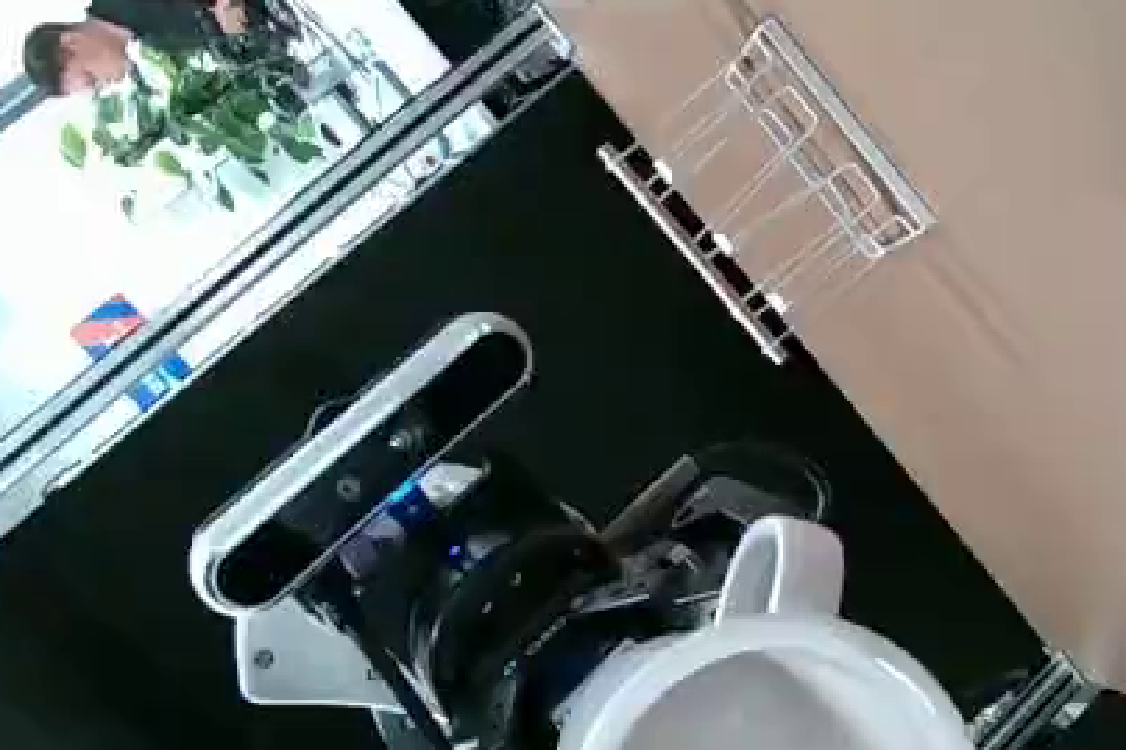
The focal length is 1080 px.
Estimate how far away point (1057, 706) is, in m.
1.577
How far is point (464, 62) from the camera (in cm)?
147.4
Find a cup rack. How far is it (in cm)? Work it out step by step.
Position in the image: (806, 202)
Opposite edges: (695, 96), (850, 286)
Size in the image = sqrt((850 - 695)**2 + (286 - 96)**2) = 245 px
Real size ~ 26.3 cm
Distance = focal length * real size / size in the image = 1080 * 26.3 / 245 = 115.9 cm
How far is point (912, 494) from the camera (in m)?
1.548
